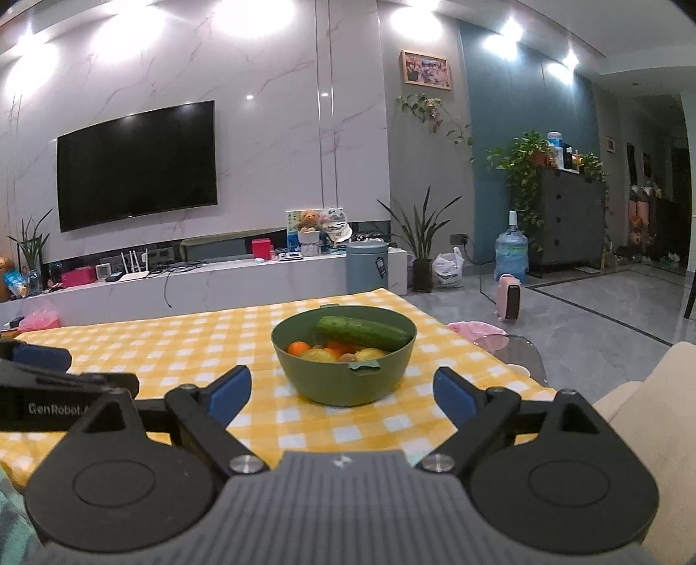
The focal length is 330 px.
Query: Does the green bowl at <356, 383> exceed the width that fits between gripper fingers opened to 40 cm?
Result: no
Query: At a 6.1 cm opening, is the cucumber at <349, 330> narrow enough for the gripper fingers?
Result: yes
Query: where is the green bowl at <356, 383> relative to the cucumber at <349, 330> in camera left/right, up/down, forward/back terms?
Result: right by 0.7 cm; down by 5.0 cm; back by 8.4 cm
